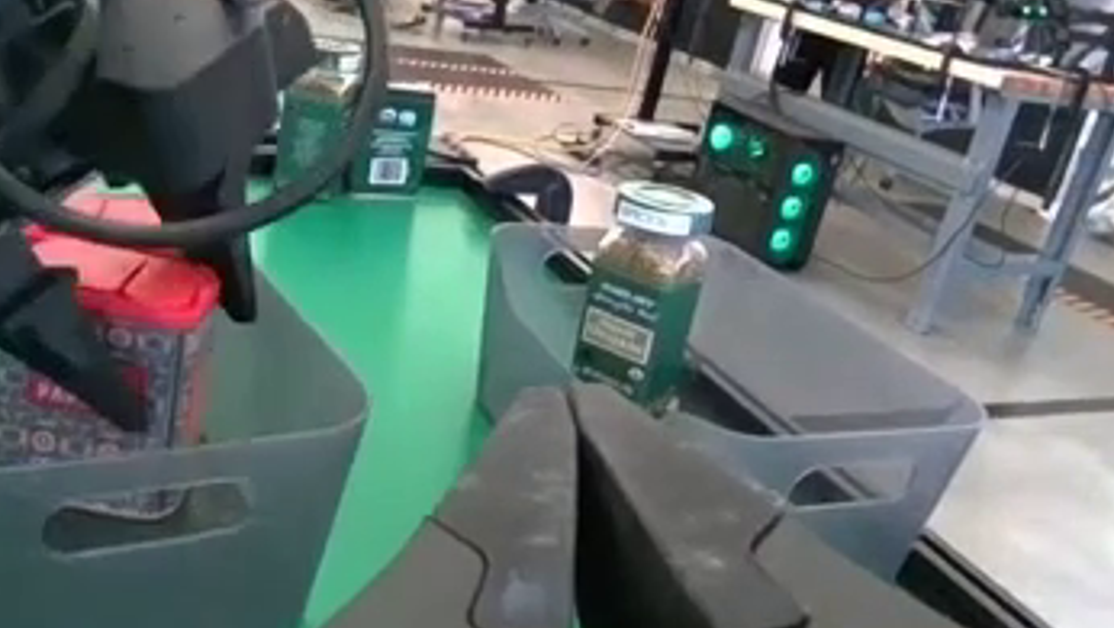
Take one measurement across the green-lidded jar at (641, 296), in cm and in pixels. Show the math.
Actual size ≈ 5.3 cm
Edge pixels: (586, 285), (697, 307)
Size in the image = sqrt((697 - 586)^2 + (307 - 285)^2) = 113 px
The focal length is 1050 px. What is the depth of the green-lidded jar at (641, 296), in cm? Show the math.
Distance from the camera = focal length * actual size / size in the image = 1050 * 5.3 / 113 = 49.2 cm
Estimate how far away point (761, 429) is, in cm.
49.7
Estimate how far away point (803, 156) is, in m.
3.412
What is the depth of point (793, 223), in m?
3.505
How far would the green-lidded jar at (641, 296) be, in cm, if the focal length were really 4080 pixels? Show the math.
Distance from the camera = focal length * actual size / size in the image = 4080 * 5.3 / 113 = 191.4 cm
